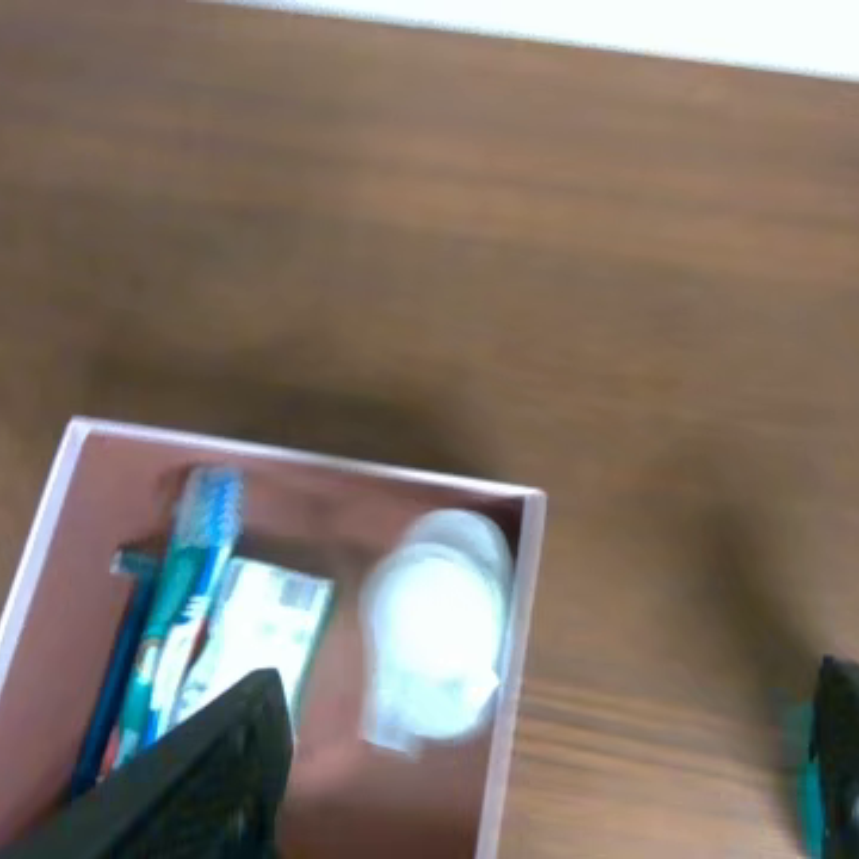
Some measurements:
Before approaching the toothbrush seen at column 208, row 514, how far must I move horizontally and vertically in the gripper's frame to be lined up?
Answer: Left: 14.4 centimetres and down: 11.0 centimetres.
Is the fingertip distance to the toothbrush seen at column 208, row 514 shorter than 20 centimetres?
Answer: No.
